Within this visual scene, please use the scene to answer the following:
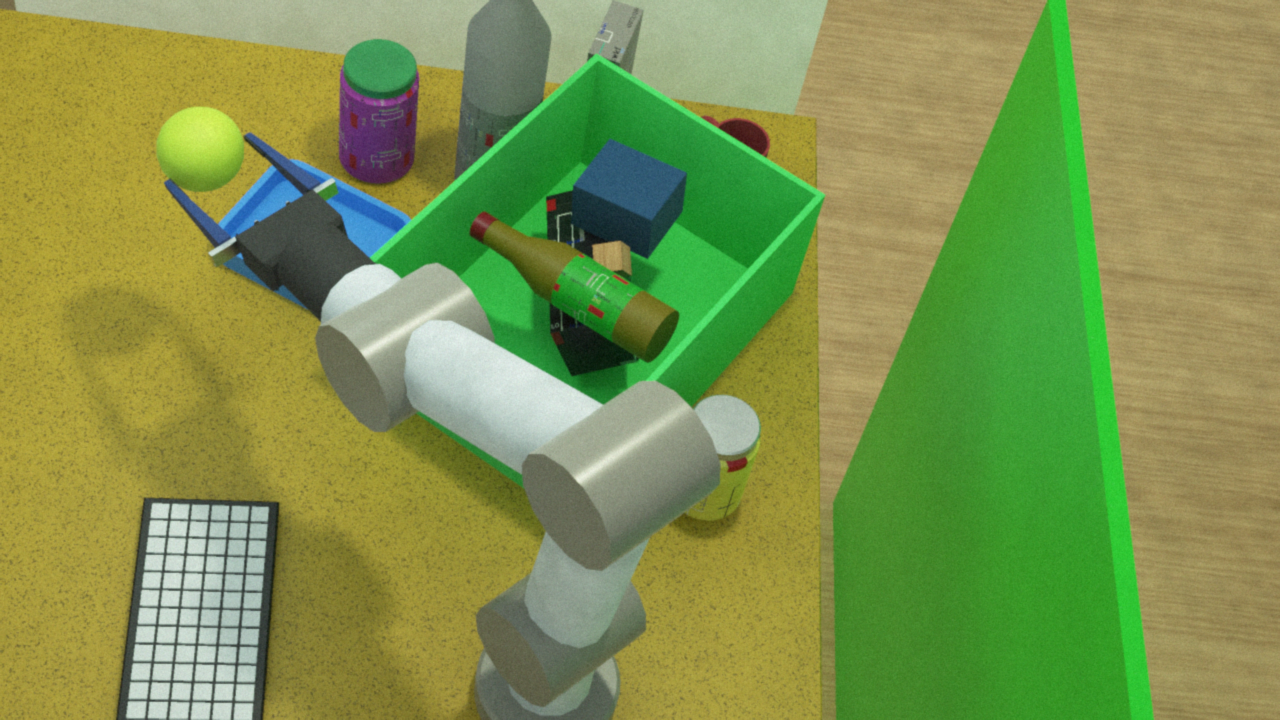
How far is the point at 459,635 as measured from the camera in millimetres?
1806

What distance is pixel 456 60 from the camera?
8.128ft

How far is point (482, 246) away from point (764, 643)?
0.54m

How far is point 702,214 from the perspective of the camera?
6.905ft

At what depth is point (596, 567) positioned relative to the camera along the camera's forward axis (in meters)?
1.41

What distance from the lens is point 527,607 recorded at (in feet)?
5.29

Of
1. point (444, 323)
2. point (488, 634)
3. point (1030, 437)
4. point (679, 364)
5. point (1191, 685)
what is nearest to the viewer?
point (444, 323)

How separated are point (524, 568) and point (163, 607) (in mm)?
347

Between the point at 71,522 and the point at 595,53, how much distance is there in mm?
740

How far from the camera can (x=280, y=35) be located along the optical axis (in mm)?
2456

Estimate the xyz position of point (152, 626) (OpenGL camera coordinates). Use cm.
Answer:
(-45.5, -24.9, -175.2)

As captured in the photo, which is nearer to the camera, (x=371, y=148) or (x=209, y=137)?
(x=209, y=137)

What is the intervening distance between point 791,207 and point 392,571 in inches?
22.58

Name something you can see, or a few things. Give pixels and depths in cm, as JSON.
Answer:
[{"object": "block", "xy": [614, 257], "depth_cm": 191.5}, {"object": "bottle", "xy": [583, 288], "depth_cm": 186.1}]

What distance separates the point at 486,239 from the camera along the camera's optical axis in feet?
6.28

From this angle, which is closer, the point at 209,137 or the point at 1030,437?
the point at 209,137

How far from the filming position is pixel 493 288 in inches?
80.78

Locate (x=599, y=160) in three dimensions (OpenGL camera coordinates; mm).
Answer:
(-42, 209, -1966)
